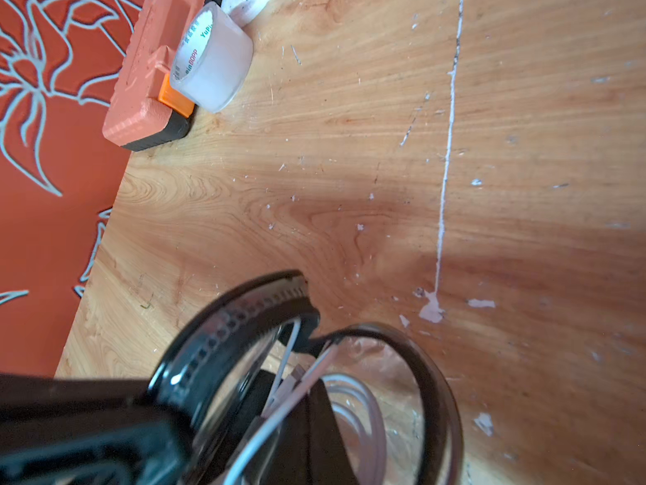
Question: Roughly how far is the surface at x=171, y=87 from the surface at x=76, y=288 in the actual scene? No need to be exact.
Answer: 41 centimetres

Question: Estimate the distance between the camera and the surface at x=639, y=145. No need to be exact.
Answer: 11 centimetres

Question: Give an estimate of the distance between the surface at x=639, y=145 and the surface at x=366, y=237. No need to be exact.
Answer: 11 centimetres

